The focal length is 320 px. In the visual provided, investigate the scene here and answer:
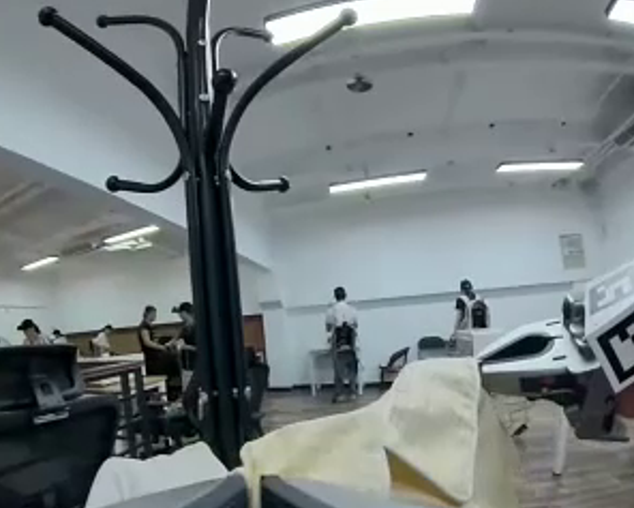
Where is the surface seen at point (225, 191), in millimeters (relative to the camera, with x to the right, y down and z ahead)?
(-99, -72, 356)

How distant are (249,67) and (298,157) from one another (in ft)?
5.540

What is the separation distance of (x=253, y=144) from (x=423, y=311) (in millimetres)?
3484

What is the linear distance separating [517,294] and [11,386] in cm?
583.5

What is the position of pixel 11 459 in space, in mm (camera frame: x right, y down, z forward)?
(-712, 462, 440)

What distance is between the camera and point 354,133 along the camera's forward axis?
4022 mm

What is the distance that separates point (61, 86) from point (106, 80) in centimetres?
50.9

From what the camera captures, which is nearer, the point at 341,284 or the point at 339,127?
the point at 339,127

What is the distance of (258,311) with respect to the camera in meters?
5.426

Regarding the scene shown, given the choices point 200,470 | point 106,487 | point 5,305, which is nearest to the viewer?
point 106,487

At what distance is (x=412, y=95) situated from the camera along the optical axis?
3.442m

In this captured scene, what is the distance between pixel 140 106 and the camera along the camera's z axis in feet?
7.953

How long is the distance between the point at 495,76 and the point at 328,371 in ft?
14.850

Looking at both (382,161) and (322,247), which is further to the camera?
(322,247)

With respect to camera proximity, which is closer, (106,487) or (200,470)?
(106,487)

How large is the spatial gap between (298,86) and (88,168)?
2.031 meters

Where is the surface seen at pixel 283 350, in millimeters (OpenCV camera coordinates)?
(-533, 1624, 5269)

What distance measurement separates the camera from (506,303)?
4.859 meters

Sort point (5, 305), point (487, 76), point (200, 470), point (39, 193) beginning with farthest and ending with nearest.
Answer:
point (5, 305), point (39, 193), point (487, 76), point (200, 470)

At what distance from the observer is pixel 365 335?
16.808 ft

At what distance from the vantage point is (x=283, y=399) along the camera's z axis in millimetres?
4488

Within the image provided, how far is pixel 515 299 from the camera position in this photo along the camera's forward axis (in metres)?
4.852

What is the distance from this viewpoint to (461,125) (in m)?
3.976
